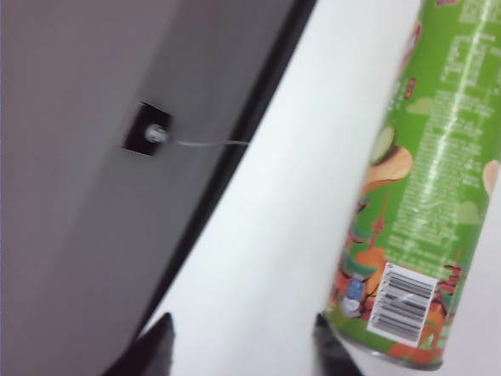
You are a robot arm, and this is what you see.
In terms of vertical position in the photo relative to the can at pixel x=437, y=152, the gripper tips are further down.
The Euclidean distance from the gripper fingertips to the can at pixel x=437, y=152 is 141 mm.
